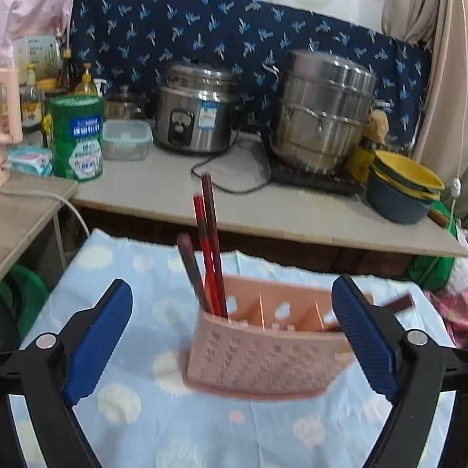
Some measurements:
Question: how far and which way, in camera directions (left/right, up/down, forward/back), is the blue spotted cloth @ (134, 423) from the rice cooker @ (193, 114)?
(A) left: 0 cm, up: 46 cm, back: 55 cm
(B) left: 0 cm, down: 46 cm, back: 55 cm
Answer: B

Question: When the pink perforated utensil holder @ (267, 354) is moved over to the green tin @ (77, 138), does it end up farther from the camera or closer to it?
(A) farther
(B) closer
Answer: A

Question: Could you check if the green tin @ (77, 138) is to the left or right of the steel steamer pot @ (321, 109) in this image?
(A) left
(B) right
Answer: A

